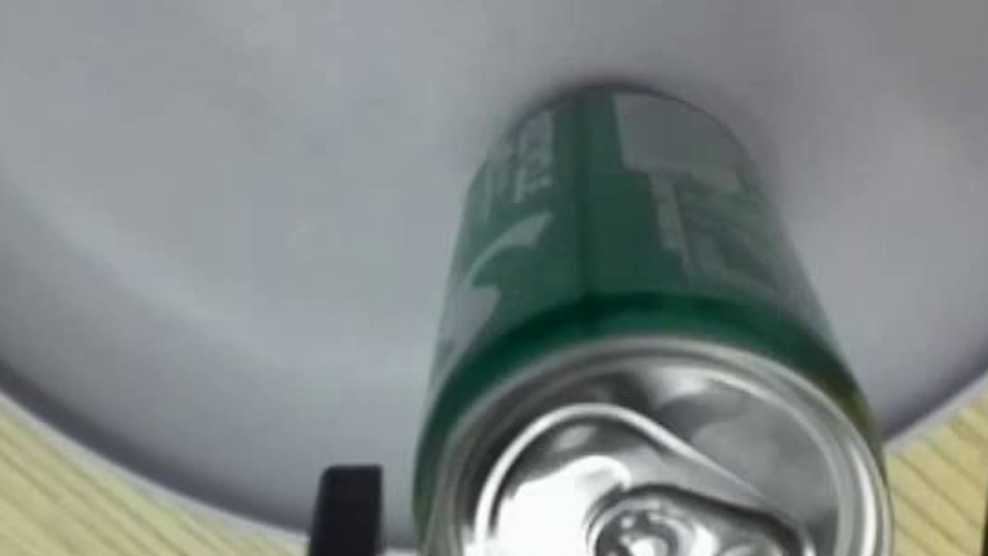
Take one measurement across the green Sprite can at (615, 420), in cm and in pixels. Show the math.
Real size ~ 5.0 cm
Opposite edges: (415, 514), (823, 324)
Size in the image = sqrt((823 - 415)**2 + (514 - 324)**2) = 450 px
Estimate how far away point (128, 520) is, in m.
0.293
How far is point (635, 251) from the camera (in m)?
0.160
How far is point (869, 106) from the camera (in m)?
0.229
